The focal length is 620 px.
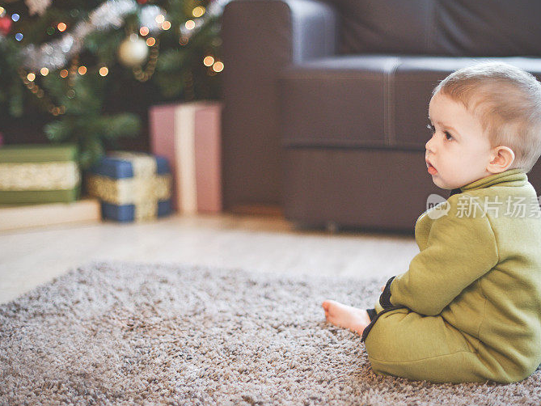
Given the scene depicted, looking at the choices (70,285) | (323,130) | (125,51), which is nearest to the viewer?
(70,285)

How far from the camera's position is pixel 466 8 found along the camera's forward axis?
83.7 inches

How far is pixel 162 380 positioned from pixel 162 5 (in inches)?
64.0

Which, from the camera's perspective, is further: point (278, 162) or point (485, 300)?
point (278, 162)

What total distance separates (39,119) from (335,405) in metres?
1.95

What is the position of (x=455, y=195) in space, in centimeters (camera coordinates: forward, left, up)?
(95, -28, 1)

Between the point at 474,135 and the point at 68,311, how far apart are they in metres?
0.84

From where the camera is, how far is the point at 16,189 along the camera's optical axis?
1.98m

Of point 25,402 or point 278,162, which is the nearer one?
point 25,402

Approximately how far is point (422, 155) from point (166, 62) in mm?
971

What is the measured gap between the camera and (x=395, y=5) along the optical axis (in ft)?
7.12

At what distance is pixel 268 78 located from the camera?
1929mm

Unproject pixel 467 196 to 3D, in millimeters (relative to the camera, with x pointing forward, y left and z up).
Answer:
(925, -295, 9)

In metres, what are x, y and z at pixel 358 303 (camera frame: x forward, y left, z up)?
(1.28, -0.18, -0.21)

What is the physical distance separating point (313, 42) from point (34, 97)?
0.97 meters

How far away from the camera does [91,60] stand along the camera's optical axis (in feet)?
7.55

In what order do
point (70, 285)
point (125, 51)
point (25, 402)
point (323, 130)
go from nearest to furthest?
point (25, 402)
point (70, 285)
point (323, 130)
point (125, 51)

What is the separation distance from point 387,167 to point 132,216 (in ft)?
2.77

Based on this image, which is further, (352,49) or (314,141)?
(352,49)

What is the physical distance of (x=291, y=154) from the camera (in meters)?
1.83

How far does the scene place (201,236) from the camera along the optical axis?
1849 millimetres

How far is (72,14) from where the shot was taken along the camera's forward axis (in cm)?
206

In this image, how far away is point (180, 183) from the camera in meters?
2.16
